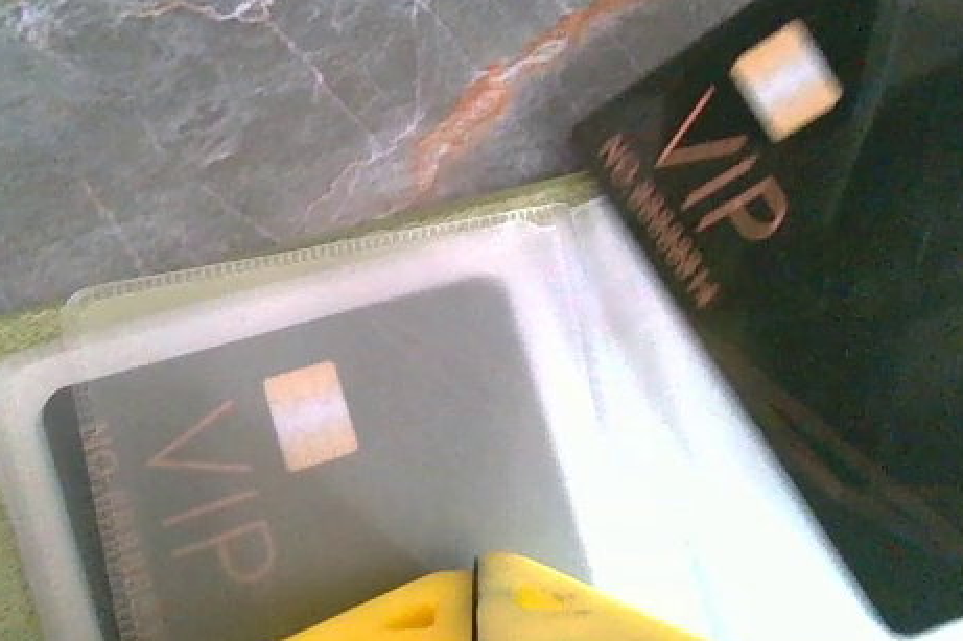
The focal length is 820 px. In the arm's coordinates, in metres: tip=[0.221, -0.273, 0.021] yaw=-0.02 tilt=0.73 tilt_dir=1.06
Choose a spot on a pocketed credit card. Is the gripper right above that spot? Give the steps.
Pocketed credit card: pixel (322, 466)
Where the gripper would land: (455, 589)
Offset right in the image ≈ -0.018 m
Offset up in the image ≈ 0.017 m
Image right, in the arm's axes = (cos(yaw), sin(yaw)) = (cos(-0.02), sin(-0.02)) = (1.000, -0.020)
Image up, in the arm's axes = (-sin(yaw), cos(yaw)) = (0.020, 1.000)
Move = offset right × image right + offset up × image up = -0.018 × (1.000, -0.020) + 0.017 × (0.020, 1.000) = (-0.018, 0.017) m
New position = tip + move = (0.221, -0.273) + (-0.018, 0.017) = (0.203, -0.256) m
Length of the move = √((-0.018)² + 0.017²) = 0.025 m
Lined up (within 0.02 m)? 0.025 ≥ 0.02, so no
